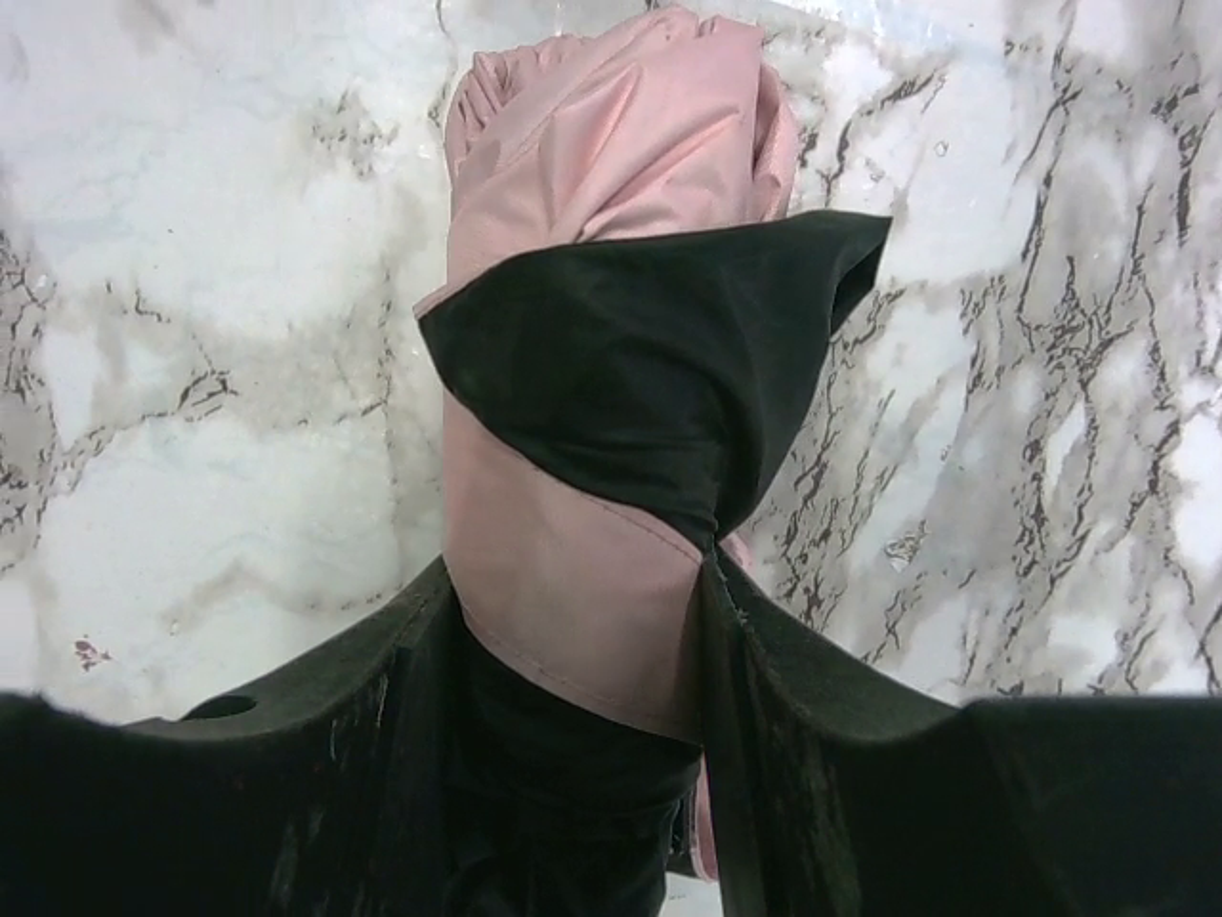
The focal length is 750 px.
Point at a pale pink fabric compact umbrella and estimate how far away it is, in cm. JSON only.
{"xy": [631, 323], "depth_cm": 10.1}
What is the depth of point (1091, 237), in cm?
14.5
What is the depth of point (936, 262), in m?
0.147
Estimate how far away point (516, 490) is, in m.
0.110
